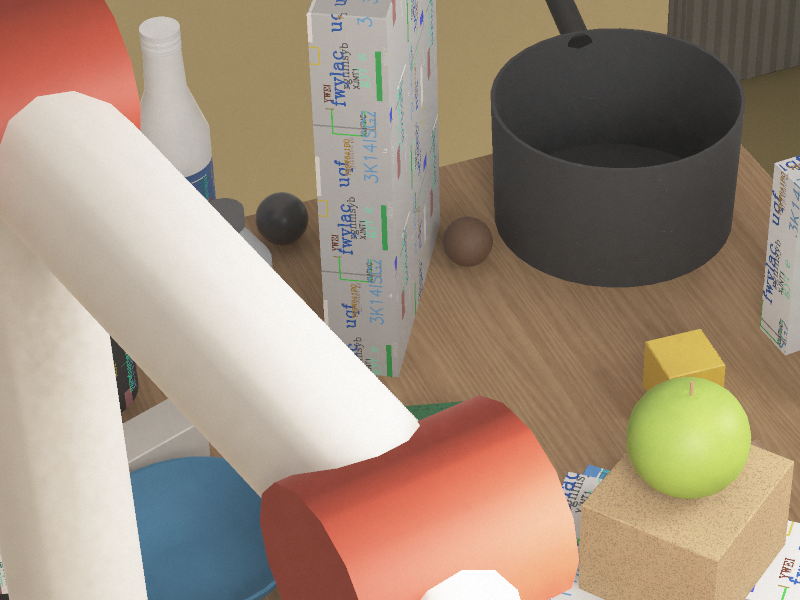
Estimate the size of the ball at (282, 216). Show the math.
True size ≈ 4.1 cm
Edge pixels: (282, 192), (282, 244)
Size in pixels = 244 - 192 = 52 px
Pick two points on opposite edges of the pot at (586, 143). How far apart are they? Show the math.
True size ≈ 19.3 cm
Edge pixels: (492, 133), (738, 160)
Size in pixels = sqrt((738 - 492)^2 + (160 - 133)^2) = 247 px
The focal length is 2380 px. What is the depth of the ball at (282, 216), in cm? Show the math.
Depth = focal length * true size / size in pixels = 2380 * 4.1 / 52 = 187.7 cm
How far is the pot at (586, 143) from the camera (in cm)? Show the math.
Depth = focal length * true size / size in pixels = 2380 * 19.3 / 247 = 186.0 cm
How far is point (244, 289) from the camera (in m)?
1.011
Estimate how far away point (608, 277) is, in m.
1.865
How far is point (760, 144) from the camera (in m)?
3.276
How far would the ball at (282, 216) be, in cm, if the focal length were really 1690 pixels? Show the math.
Depth = focal length * true size / size in pixels = 1690 * 4.1 / 52 = 133.2 cm
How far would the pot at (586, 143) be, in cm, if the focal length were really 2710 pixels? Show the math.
Depth = focal length * true size / size in pixels = 2710 * 19.3 / 247 = 211.8 cm
